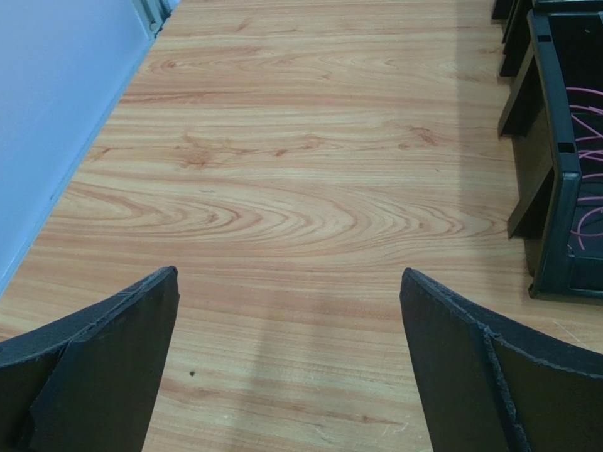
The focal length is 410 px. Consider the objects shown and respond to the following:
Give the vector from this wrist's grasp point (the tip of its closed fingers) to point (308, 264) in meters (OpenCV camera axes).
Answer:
(0.009, 0.005, 0.121)

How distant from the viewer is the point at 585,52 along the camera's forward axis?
0.272 metres

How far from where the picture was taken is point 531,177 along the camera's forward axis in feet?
0.855

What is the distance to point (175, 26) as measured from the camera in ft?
1.502

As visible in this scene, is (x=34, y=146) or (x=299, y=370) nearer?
(x=299, y=370)

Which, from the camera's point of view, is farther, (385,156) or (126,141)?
(126,141)

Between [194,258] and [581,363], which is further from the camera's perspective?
[194,258]

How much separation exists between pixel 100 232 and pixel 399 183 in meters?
0.227

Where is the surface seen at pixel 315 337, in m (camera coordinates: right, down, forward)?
(0.008, 0.066, 0.243)

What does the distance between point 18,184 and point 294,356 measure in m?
0.288

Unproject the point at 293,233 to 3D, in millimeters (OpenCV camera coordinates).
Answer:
(-6, 6, 285)

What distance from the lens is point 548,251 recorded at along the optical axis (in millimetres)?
202

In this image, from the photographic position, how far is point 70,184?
1.104 ft

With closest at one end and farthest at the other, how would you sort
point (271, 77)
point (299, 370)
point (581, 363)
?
1. point (581, 363)
2. point (299, 370)
3. point (271, 77)

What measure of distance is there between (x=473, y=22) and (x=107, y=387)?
1.434 feet

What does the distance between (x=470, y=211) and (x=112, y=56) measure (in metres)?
0.413

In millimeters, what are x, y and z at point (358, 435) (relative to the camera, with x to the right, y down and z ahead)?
(29, 109, 211)

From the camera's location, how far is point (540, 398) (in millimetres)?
66

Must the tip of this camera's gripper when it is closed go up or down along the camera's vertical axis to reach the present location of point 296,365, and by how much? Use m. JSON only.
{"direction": "down", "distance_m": 0.060}

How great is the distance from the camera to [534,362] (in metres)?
0.071

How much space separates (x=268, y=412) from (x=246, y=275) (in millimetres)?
87

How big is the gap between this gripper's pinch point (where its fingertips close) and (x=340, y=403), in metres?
0.108

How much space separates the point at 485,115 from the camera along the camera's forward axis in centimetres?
32.6

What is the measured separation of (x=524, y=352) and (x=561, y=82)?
0.673 ft

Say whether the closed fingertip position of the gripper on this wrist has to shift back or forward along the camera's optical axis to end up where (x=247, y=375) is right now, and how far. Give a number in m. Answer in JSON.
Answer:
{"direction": "forward", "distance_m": 0.085}

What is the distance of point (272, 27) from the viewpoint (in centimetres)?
43.2

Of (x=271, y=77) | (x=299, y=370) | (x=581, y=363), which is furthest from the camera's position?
(x=271, y=77)
